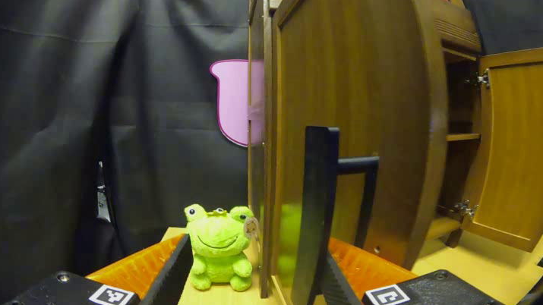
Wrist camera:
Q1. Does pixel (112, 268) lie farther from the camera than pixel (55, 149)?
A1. no

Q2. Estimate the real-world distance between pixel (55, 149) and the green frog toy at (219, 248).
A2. roughly 38.6 cm

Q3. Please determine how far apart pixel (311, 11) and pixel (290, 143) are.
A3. roughly 18.6 cm

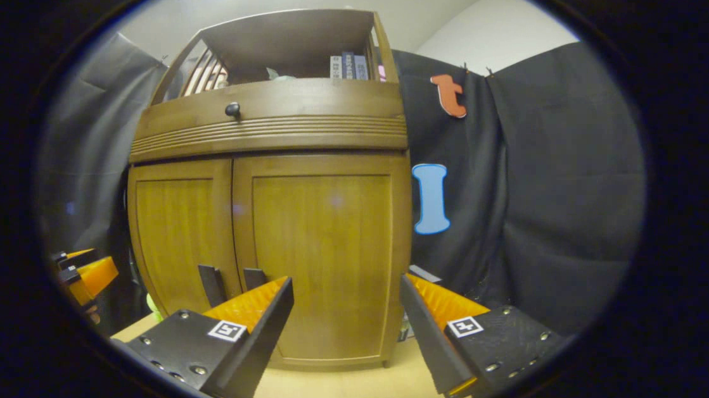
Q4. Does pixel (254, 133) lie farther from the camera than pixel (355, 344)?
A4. no

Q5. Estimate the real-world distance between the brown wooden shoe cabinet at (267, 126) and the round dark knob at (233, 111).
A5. roughly 6.7 cm

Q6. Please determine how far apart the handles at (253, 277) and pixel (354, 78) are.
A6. roughly 60.2 cm

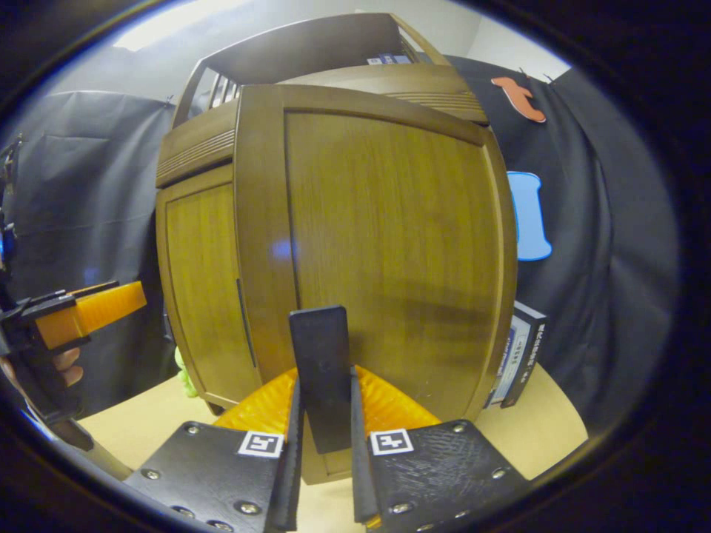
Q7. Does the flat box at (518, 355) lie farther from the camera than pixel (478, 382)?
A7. yes

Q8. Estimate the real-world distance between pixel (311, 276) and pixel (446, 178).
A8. roughly 16.8 cm

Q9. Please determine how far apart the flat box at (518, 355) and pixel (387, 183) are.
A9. roughly 48.5 cm

